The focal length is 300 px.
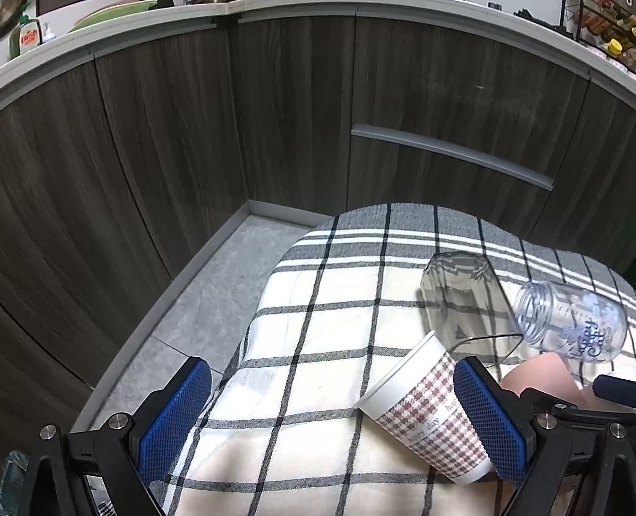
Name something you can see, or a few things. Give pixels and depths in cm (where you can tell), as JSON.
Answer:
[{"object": "spice rack", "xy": [609, 17]}, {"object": "paper cup", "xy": [426, 410], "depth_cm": 13.9}, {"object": "cloth", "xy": [287, 381], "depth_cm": 21.4}]

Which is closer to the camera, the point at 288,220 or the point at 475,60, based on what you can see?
the point at 475,60

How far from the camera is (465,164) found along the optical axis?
69.4 centimetres

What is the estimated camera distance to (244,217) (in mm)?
1125

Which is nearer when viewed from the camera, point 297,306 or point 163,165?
point 297,306

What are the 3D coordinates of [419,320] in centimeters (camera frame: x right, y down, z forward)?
(9.2, 5.6, 25.2)

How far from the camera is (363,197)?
90.5cm

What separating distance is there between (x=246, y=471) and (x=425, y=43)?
0.810 m

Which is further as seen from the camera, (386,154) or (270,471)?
(386,154)

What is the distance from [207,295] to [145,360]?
0.293 metres

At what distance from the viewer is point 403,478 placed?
0.155m

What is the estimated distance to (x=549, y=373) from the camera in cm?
14.9

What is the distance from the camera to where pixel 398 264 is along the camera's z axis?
0.993ft

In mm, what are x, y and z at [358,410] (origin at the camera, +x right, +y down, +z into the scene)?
(29, 112, 195)

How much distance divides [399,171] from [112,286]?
819mm

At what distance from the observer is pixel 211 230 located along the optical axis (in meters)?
0.944

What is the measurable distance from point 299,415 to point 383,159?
0.742m

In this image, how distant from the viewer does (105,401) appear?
589 mm
